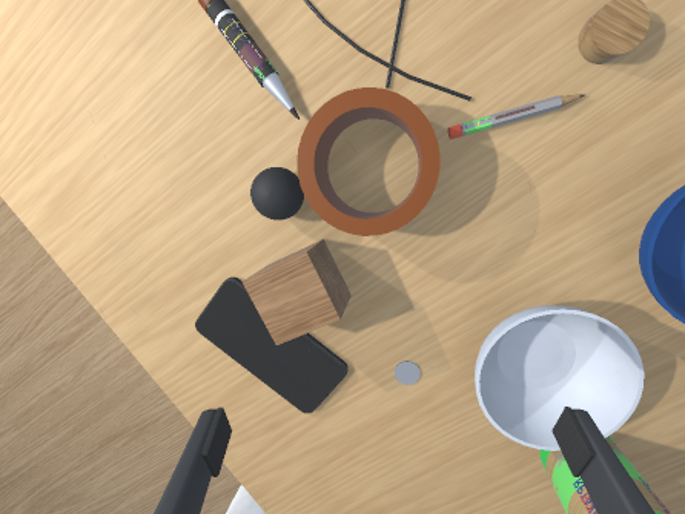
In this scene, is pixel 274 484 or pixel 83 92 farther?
pixel 274 484

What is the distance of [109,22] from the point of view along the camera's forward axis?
304 mm

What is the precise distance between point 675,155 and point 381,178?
0.720ft

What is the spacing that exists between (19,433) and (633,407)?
2.26 meters

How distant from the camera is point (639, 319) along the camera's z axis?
0.926 feet

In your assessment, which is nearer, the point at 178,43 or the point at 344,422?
the point at 178,43

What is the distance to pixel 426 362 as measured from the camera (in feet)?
1.06

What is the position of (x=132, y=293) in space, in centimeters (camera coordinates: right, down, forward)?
(-20.8, 3.7, 35.9)

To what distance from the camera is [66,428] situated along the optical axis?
1574mm

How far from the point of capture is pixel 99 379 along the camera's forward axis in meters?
1.49

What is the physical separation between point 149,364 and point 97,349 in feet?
4.45

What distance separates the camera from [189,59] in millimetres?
299

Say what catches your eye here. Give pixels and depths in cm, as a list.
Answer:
- ball (277,194): 26.8 cm
- coin (407,373): 32.5 cm
- marker (244,45): 27.3 cm
- cube (298,292): 26.6 cm
- bowl (556,373): 29.9 cm
- phone (254,350): 34.0 cm

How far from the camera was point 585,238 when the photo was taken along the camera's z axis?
276mm

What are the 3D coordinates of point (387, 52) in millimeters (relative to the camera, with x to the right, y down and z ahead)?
(36, -158, 272)

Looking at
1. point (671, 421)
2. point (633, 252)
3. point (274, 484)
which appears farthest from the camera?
point (274, 484)

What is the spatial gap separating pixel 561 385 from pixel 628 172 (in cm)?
18.3

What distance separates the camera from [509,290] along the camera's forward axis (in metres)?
0.29
